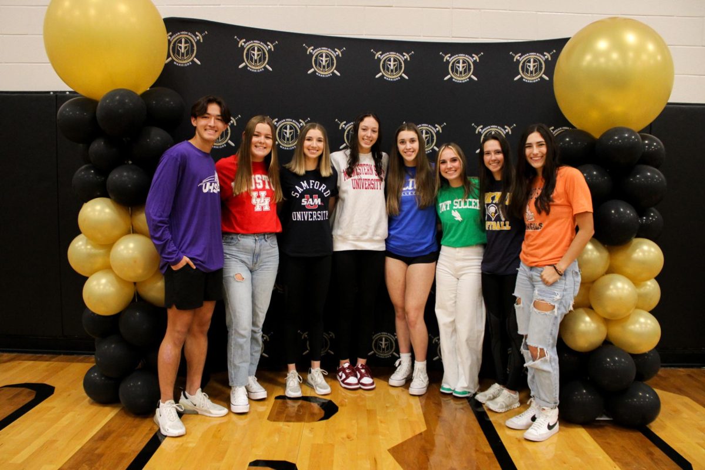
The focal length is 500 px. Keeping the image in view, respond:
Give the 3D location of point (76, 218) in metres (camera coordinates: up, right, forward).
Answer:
(0.12, -1.94, 3.54)

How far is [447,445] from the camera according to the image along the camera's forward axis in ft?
7.80

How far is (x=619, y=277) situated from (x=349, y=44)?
2151 mm

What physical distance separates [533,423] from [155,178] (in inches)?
86.3

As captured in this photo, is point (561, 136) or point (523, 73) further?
point (523, 73)

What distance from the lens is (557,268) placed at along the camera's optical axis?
2.38 meters

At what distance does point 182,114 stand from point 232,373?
1.43m

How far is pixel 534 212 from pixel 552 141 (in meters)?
0.36

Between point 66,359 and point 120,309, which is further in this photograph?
point 66,359

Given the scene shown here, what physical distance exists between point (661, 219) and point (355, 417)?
75.4 inches

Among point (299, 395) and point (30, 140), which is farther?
point (30, 140)

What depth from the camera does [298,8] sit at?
353 cm

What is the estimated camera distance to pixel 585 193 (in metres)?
2.37

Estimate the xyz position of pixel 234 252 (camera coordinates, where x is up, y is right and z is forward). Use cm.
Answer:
(-9, -63, 270)

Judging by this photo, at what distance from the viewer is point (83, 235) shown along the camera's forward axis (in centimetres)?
270

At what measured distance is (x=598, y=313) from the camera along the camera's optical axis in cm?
259

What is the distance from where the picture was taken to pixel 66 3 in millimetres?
2492

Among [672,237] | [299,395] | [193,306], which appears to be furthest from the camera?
[672,237]

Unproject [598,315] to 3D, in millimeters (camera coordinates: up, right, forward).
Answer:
(-417, 1272, 2604)

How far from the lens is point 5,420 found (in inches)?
101

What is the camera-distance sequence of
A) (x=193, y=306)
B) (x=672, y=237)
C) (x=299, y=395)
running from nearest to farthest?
(x=193, y=306), (x=299, y=395), (x=672, y=237)

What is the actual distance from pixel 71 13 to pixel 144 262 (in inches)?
50.0

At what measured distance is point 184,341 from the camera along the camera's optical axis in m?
2.60
